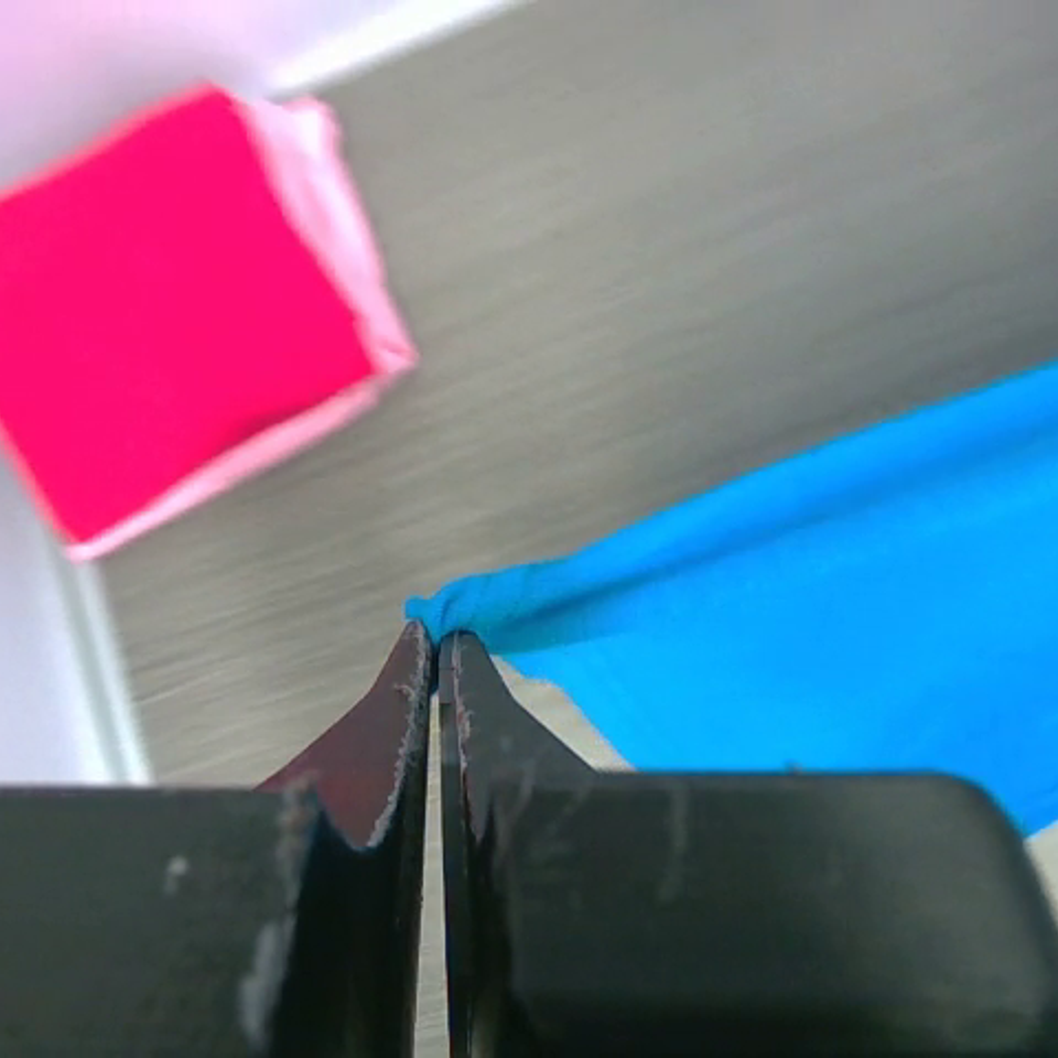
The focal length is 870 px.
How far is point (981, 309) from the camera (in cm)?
46.5
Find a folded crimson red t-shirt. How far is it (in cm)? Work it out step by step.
Position in the image: (150, 298)
Endpoints: (96, 143), (259, 471)
Apparent span = √((259 − 96)² + (471 − 143)²) = 366 px
Real span ≈ 21.8 cm
Depth = focal length × real span / apparent span = 870 × 21.8 / 366 = 51.8 cm
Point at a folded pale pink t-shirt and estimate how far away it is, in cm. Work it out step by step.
Position in the image: (344, 210)
Endpoints: (98, 144), (255, 472)
Apparent span = √((255 − 98)² + (472 − 144)²) = 364 px
Real span ≈ 21.7 cm
Depth = focal length × real span / apparent span = 870 × 21.7 / 364 = 51.9 cm
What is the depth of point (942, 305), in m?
0.47
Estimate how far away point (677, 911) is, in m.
0.03
